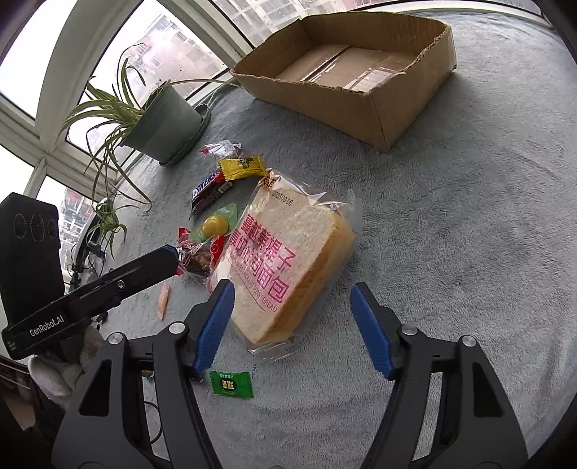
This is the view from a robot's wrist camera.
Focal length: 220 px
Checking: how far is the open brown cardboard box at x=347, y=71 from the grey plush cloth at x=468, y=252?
about 24.5 cm
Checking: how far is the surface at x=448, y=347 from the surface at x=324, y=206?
about 9.8 cm
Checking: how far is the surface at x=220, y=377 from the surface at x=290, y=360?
about 7.6 cm
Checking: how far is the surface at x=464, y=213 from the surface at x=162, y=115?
about 41.2 cm
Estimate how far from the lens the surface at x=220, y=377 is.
about 16.4 cm
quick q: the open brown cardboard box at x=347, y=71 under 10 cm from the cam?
nope
